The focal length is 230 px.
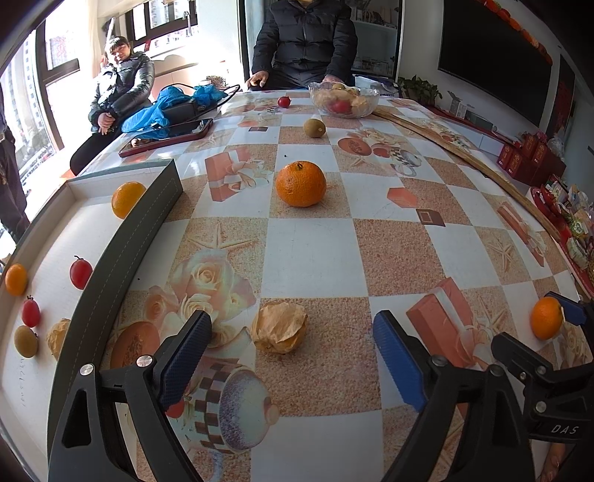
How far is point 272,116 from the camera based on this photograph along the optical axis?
320 mm

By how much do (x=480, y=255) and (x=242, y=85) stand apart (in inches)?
58.84

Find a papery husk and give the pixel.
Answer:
(56,335)

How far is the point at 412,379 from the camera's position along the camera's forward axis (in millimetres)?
63

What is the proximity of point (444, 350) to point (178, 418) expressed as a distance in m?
0.150

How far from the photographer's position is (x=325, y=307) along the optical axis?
0.124 meters

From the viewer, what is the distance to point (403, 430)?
0.078 m

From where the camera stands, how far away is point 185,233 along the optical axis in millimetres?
160

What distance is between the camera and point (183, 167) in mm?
225

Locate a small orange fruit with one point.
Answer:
(16,278)

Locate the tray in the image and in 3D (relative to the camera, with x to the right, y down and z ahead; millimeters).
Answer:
(122, 237), at (-110, -11, 119)

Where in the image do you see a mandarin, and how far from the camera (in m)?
(300, 183), 0.155 m

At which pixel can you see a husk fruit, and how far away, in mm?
(280,326), 98 mm

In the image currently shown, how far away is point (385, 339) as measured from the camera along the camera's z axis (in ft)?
0.311

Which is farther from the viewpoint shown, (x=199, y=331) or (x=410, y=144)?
(x=410, y=144)

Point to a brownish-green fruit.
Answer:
(25, 341)

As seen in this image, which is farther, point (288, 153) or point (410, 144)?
point (410, 144)

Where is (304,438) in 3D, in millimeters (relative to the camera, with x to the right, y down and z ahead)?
(6, 86, 80)

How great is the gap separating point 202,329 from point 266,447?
0.065 metres

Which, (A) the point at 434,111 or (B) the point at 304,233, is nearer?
(B) the point at 304,233

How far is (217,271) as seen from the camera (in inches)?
5.46

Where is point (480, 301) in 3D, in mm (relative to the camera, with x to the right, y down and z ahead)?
(135, 35, 120)

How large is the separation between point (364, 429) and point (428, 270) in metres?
0.110
